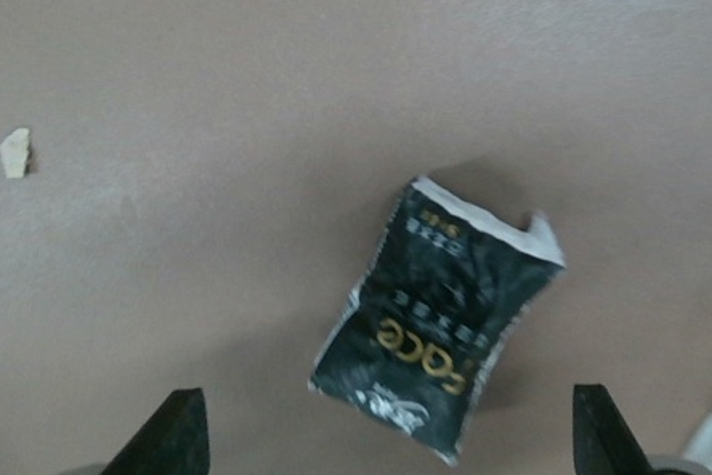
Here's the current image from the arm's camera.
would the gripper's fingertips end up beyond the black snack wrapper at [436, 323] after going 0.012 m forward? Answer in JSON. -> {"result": false}
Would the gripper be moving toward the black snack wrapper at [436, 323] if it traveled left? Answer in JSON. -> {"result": false}
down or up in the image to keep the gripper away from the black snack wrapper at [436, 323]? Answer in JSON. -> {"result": "down"}
